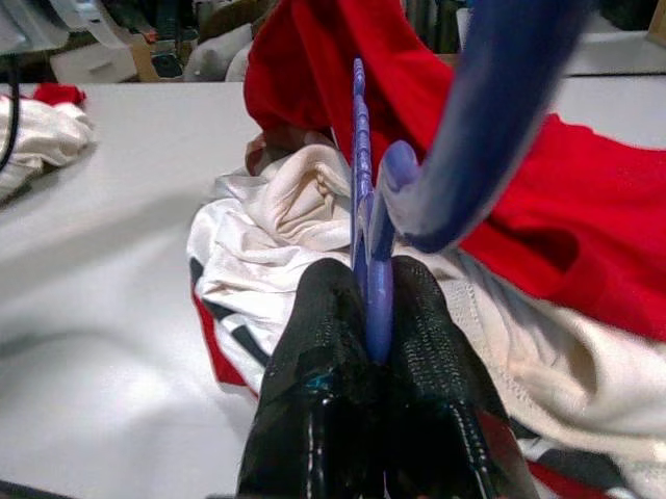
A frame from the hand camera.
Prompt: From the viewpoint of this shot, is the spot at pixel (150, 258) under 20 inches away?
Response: Yes

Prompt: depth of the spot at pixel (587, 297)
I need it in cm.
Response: Around 17.0 centimeters.

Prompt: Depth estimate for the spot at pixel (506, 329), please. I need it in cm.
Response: Roughly 20.3 centimeters.

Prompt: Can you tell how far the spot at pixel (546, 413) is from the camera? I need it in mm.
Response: 182 millimeters, roughly.

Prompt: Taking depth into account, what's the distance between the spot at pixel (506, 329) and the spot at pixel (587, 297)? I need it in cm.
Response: Looks like 4.3 centimeters.

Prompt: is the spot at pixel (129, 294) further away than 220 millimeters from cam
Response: Yes

